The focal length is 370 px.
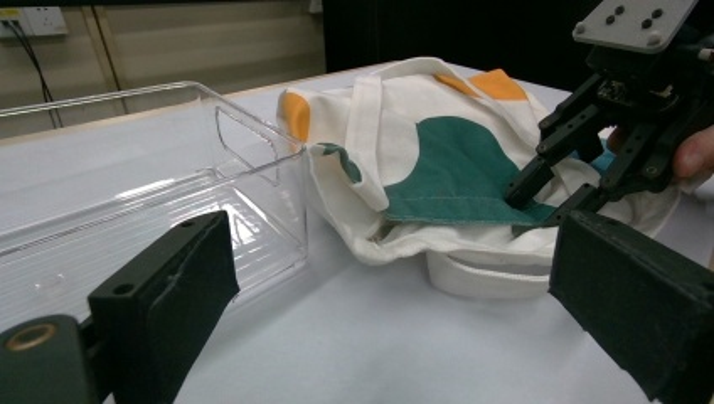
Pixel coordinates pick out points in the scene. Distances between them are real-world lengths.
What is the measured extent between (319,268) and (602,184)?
0.19 meters

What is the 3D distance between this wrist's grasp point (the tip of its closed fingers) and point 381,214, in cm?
11.4

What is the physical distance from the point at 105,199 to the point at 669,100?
395 mm

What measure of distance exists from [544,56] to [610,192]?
862 mm

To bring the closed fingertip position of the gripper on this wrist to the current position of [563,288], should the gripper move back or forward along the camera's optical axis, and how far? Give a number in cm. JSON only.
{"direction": "back", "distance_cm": 2.5}

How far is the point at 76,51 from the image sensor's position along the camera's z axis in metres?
1.17

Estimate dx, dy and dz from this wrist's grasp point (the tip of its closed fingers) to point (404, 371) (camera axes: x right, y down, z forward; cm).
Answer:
(1.4, 7.6, 6.6)

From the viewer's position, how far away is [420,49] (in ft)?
4.13

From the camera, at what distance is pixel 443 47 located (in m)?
1.18

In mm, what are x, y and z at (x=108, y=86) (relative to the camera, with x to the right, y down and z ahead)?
(-878, -409, 1280)

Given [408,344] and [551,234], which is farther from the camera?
[551,234]

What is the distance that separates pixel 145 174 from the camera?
315 mm

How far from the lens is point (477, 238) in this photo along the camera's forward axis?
0.775 feet

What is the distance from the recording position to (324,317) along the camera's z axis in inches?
7.99

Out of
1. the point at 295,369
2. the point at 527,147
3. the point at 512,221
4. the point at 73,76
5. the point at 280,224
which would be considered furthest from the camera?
the point at 73,76

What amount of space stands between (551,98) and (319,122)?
43.1 cm

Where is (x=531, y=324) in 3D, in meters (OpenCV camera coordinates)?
(0.099, 0.070, 0.208)

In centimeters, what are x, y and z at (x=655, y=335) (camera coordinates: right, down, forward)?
(5.2, 2.3, 6.3)

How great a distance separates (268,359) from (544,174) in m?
0.22

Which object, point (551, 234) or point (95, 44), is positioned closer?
point (551, 234)

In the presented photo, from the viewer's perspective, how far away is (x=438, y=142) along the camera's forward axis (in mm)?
281

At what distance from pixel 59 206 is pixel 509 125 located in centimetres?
36.8

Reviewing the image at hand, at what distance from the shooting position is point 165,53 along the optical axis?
54.43 inches

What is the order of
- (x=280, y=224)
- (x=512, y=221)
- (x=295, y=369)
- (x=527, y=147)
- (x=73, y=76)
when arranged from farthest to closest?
1. (x=73, y=76)
2. (x=527, y=147)
3. (x=512, y=221)
4. (x=280, y=224)
5. (x=295, y=369)

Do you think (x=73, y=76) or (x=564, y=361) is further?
(x=73, y=76)

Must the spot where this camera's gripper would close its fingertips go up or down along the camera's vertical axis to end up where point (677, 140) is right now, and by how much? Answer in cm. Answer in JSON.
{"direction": "up", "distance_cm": 4.4}

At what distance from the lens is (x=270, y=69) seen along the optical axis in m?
1.75
